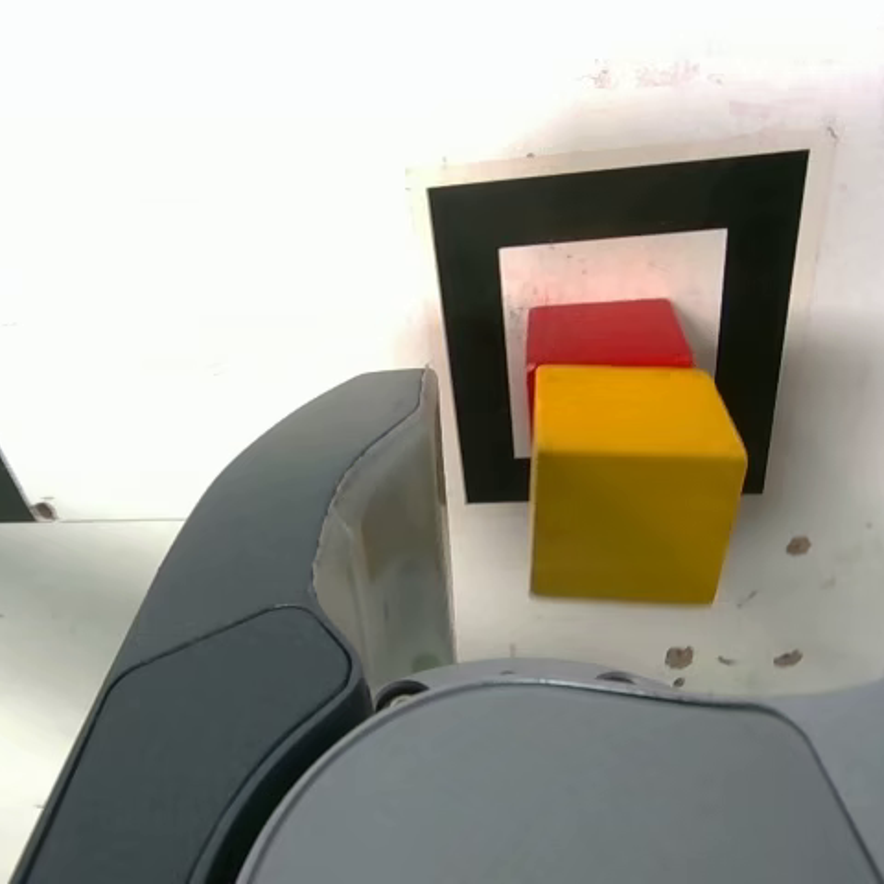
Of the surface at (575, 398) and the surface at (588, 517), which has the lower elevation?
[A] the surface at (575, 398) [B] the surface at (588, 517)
[A] the surface at (575, 398)
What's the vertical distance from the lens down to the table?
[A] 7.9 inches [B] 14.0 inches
[A] 7.9 inches
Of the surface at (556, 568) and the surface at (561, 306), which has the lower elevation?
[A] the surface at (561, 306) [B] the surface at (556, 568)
[A] the surface at (561, 306)
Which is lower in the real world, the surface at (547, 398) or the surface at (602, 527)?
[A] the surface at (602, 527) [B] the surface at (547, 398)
[B] the surface at (547, 398)
